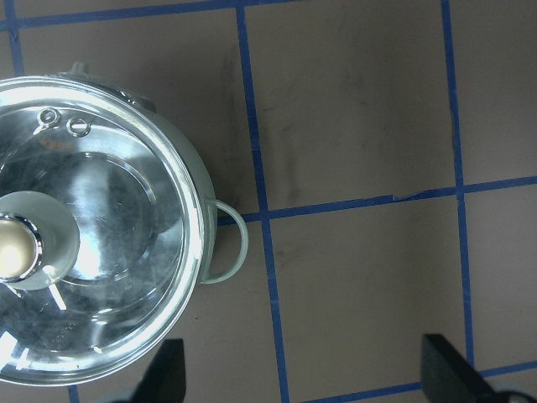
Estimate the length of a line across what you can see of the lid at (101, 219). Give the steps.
Physical size ≈ 22.5 cm
Edge pixels: (101, 90), (101, 375)
Size in pixels = 375 − 90 = 285 px
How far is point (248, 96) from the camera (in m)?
0.434
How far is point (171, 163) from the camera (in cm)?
30.4
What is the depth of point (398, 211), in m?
0.459
